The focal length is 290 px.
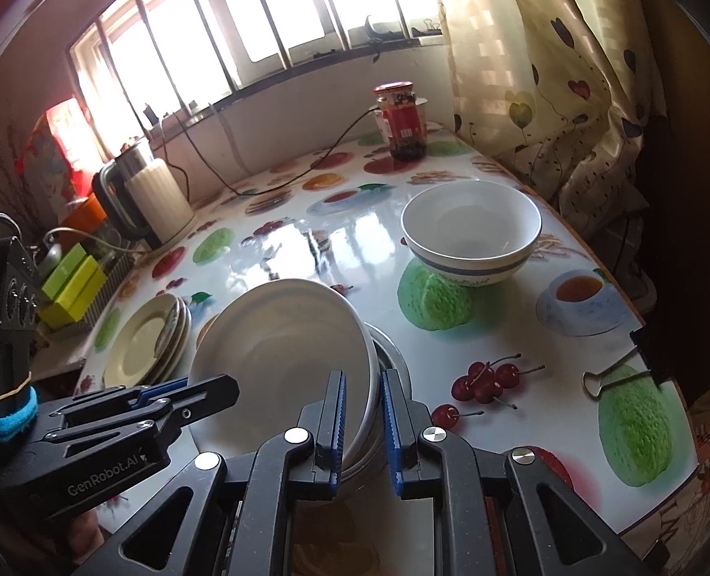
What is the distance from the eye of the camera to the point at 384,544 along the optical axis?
118mm

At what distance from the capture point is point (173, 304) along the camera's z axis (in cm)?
29.6

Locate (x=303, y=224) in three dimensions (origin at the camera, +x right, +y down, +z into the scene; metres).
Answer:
(-0.072, -0.088, 0.392)

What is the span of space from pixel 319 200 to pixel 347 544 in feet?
1.398

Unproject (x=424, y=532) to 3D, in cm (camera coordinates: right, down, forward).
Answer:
(3.9, 13.8, 11.7)

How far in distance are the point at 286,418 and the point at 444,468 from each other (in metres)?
0.112

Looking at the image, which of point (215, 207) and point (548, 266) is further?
point (215, 207)

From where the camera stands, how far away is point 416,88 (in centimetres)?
55.1

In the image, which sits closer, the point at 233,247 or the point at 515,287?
the point at 515,287

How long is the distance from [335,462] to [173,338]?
0.854ft

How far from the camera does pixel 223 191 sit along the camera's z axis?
669 mm

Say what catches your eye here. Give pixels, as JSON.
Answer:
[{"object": "blue band", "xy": [16, 420]}]

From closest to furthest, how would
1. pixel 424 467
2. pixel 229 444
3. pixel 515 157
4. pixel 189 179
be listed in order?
pixel 424 467 < pixel 229 444 < pixel 515 157 < pixel 189 179

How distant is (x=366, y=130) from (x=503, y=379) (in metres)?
0.639

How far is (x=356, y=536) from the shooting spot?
0.125 m

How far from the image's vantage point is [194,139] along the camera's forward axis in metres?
0.590

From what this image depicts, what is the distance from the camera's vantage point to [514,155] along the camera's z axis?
0.478m

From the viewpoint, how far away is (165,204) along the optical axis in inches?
19.09
